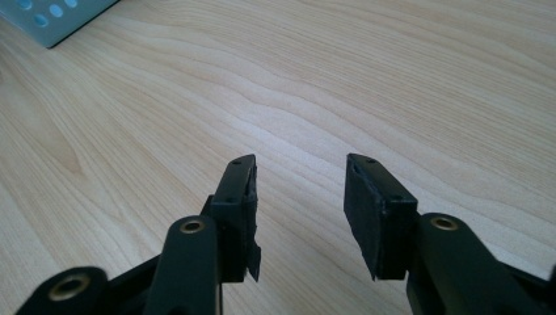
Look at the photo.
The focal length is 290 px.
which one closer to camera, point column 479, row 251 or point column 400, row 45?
Measured from the camera, the closer of point column 479, row 251 and point column 400, row 45 is point column 479, row 251.

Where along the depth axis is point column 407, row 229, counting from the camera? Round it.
The range from the camera to point column 407, row 229 is 7 cm.

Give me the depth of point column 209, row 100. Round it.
The camera sees point column 209, row 100 at a depth of 20 cm.

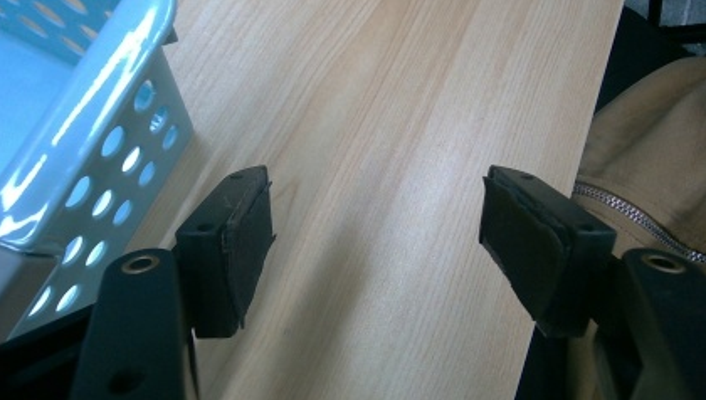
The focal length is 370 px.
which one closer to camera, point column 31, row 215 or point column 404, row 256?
Measured from the camera, the closer of point column 31, row 215 and point column 404, row 256 is point column 31, row 215.

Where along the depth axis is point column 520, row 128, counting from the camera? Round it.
The range from the camera to point column 520, row 128 is 19 cm.

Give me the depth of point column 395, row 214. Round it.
The camera sees point column 395, row 214 at a depth of 16 cm.

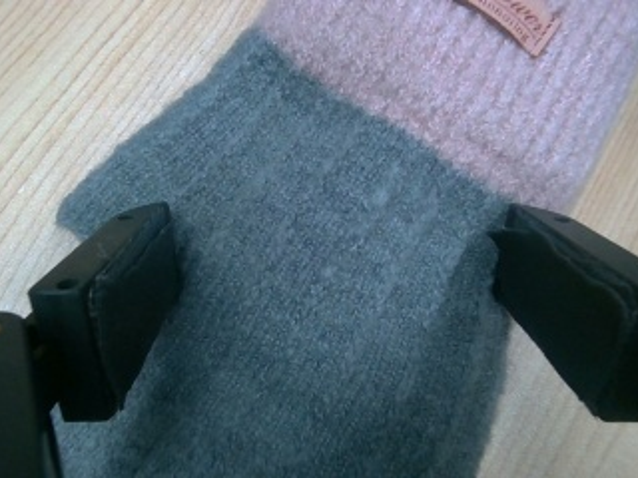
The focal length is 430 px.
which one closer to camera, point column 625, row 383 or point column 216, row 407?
Measured from the camera, the closer of point column 625, row 383 and point column 216, row 407 is point column 625, row 383.

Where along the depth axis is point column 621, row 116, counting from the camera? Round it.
The range from the camera to point column 621, row 116 is 13 cm.

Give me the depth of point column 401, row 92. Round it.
The camera sees point column 401, row 92 at a depth of 10 cm.

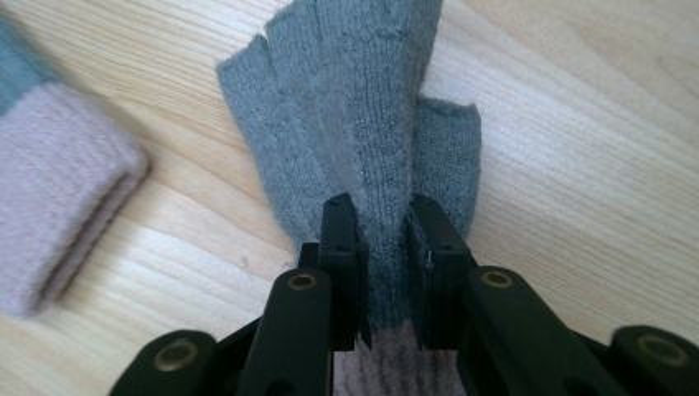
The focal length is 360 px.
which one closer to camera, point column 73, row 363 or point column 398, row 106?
Measured from the camera, the closer of point column 73, row 363 and point column 398, row 106 is point column 398, row 106.

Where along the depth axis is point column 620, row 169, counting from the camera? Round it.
The range from the camera to point column 620, row 169 is 13 cm.

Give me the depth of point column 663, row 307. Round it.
The camera sees point column 663, row 307 at a depth of 12 cm.

